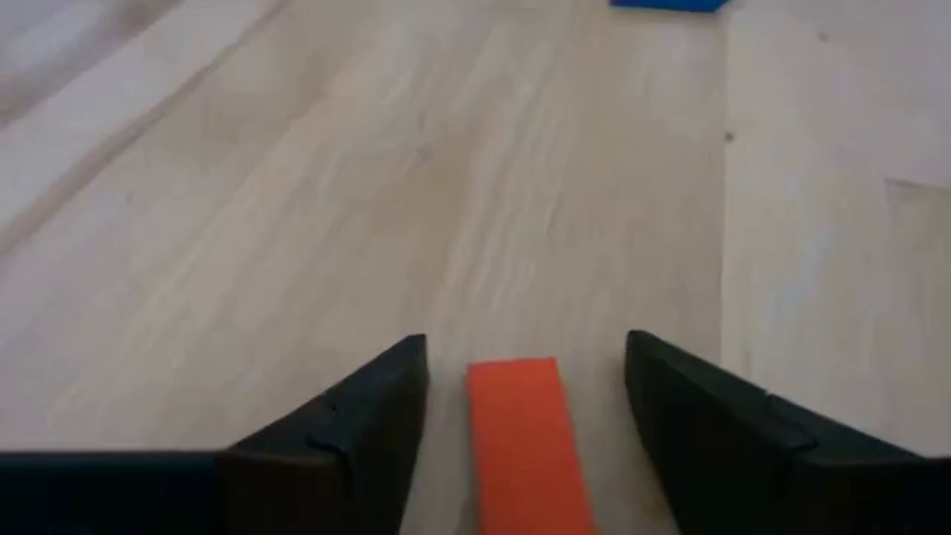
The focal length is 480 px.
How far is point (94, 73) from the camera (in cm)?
17.2
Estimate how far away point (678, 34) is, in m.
0.173
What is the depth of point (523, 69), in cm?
16.4
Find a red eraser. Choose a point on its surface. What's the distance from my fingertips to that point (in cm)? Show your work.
Where the fingertips would meet: pixel (524, 352), depth ≈ 10.9 cm
Red eraser: pixel (532, 500), depth ≈ 8.4 cm
Forward = object depth − fingertip depth = 8.4 − 10.9 = -2.5 cm
Right of the fingertips ≈ -0.1 cm
Down from the fingertips ≈ 2.2 cm
Straight-line distance = √(forward² + right² + down²) = √((-2.5)² + (-0.1)² + 2.2²) = 3.3 cm
